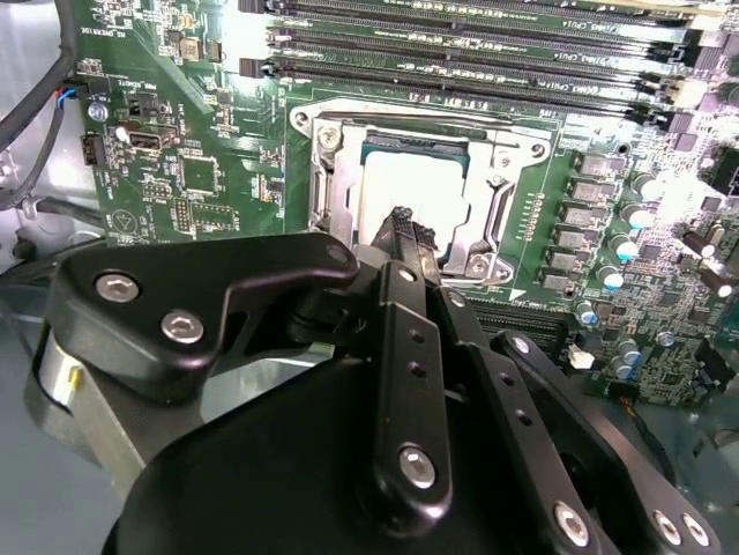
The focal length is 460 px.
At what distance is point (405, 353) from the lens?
8.5 centimetres

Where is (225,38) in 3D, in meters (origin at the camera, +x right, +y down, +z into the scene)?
(-0.054, -0.089, 0.172)

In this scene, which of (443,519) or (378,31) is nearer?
(443,519)

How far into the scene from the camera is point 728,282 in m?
0.19

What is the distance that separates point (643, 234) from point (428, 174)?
0.10 meters

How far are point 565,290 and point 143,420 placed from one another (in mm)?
186

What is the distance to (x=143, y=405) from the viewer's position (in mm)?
69

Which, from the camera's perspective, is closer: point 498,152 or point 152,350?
point 152,350

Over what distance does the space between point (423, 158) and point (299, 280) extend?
9.9 cm

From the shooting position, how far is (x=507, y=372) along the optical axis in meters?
0.10

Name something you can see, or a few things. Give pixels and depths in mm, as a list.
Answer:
- cpu (404, 191): 185 mm

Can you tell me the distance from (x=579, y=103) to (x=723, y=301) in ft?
0.37

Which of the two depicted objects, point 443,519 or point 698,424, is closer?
point 443,519

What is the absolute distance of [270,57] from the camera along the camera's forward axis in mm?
171

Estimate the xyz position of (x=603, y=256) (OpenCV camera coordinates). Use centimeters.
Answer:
(10.2, -0.8, 19.7)

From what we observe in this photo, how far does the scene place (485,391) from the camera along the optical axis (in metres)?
0.09

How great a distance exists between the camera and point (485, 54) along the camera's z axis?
0.16 m

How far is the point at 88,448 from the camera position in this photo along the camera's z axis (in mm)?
77
